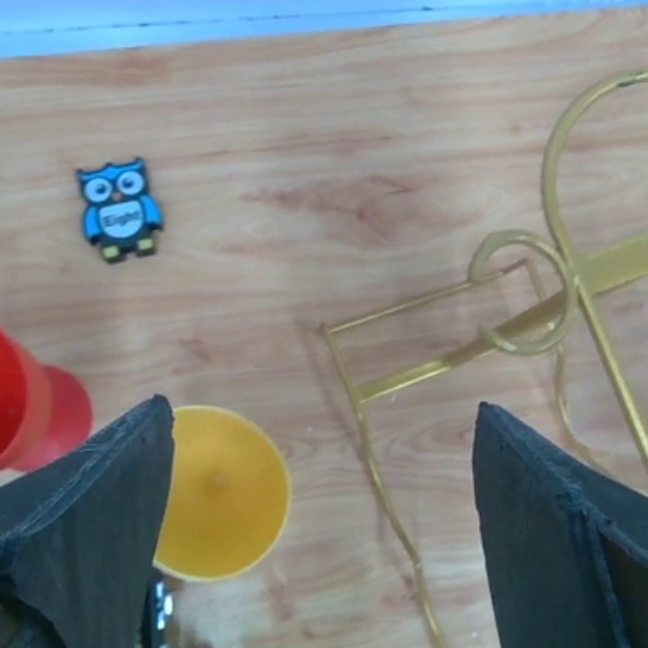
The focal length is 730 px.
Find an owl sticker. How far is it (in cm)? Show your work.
Pixel: (122, 215)
Edge pixels: (112, 165), (127, 251)
Span in pixels = √((127 − 112)² + (251 − 165)²) = 87 px
Physical span ≈ 6.5 cm
Distance = focal length × physical span ÷ span in pixels = 730 × 6.5 ÷ 87 = 54.5 cm
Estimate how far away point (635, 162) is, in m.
0.580
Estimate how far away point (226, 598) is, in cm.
49.9
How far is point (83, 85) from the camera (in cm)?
55.0
